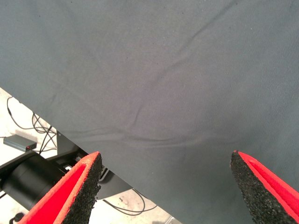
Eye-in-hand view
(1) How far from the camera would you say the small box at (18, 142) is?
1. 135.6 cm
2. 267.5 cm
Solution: 1
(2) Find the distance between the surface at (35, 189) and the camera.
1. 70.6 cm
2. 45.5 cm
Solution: 2
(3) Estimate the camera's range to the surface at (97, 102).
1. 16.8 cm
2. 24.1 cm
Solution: 2
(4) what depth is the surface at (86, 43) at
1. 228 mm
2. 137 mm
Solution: 1
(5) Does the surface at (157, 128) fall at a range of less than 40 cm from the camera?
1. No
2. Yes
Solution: 2
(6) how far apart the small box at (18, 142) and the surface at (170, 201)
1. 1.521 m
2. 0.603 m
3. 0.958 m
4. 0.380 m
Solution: 1
